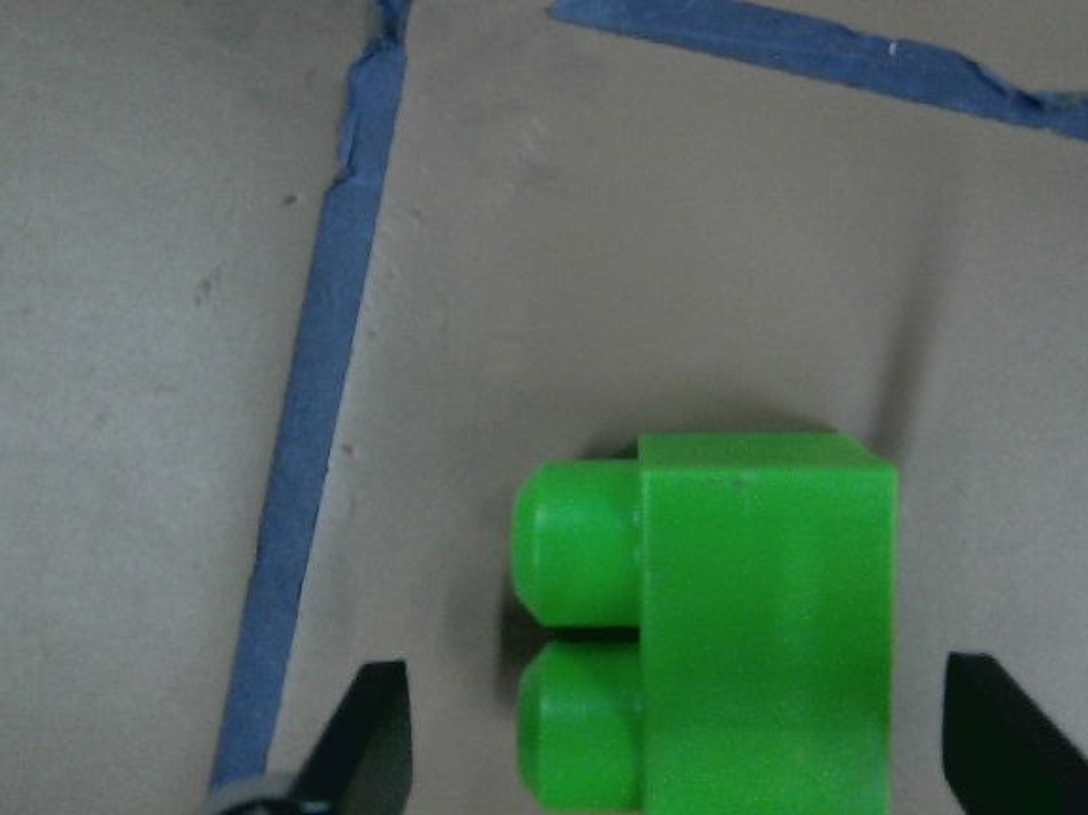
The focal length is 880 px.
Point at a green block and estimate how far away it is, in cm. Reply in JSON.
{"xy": [740, 546], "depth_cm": 12.8}
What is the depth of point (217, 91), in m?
0.16
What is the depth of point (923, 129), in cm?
15.6
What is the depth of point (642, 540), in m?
0.13
